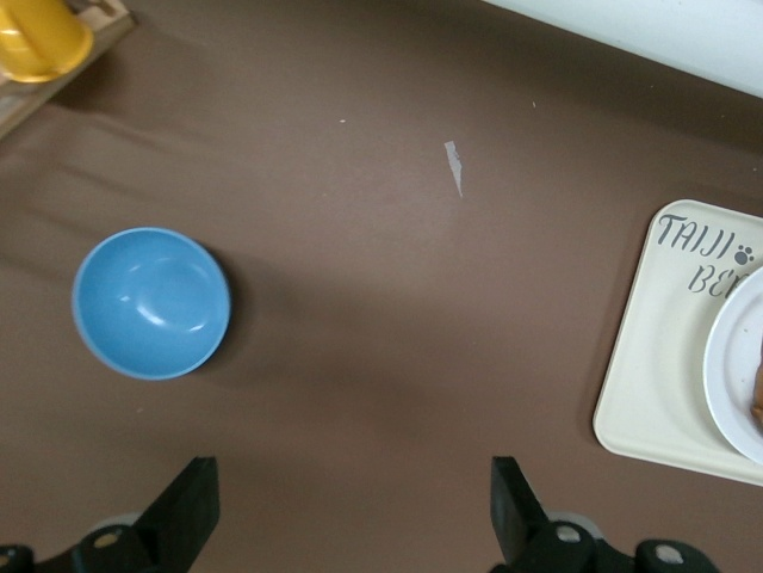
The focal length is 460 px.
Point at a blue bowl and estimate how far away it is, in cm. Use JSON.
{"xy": [149, 297], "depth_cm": 43.8}
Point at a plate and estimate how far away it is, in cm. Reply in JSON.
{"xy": [732, 351], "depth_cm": 47.1}
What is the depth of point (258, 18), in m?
0.431
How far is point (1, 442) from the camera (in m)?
0.467
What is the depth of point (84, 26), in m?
0.372
